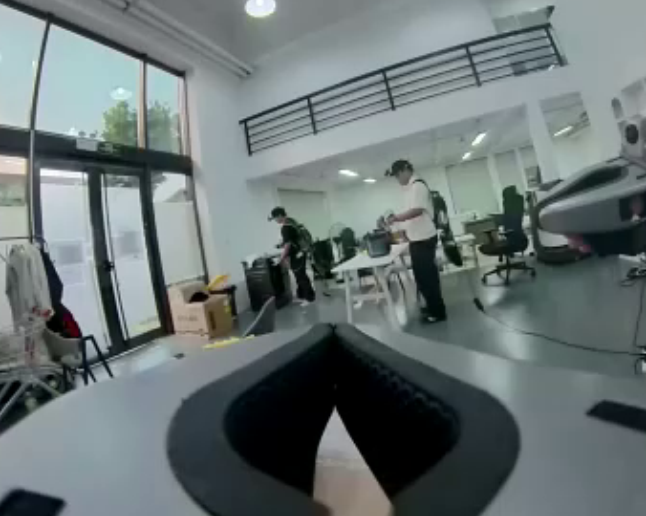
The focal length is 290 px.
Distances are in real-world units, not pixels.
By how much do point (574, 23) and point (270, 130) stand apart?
19.013ft

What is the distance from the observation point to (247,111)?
549.9 centimetres

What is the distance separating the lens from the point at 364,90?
457.4 cm

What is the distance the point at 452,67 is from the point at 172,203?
17.383 feet

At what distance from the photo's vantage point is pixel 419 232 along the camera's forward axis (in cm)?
283.8

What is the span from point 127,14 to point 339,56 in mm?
3788

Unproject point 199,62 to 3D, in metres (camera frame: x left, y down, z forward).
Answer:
(2.425, -3.610, 4.412)

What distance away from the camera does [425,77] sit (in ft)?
13.601

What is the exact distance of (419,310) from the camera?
131.55 inches

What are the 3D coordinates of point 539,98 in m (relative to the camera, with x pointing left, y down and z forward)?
(-3.624, -2.440, 3.550)

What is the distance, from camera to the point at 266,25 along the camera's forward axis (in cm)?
445.3

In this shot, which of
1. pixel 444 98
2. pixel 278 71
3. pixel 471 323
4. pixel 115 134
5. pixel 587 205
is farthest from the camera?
pixel 278 71

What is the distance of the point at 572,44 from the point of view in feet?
9.283

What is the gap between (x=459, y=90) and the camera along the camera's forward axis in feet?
13.092

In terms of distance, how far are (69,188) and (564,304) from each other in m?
5.533

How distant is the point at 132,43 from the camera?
3.256m

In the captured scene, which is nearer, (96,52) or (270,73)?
(96,52)

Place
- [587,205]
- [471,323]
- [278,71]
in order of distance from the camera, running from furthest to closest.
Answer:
[278,71]
[471,323]
[587,205]

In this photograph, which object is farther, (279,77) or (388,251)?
(279,77)

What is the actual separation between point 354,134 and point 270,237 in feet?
9.523

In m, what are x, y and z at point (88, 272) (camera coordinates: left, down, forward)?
(2.836, 0.311, 3.053)

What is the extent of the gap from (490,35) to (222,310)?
630.1 cm

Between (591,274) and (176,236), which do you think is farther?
(176,236)
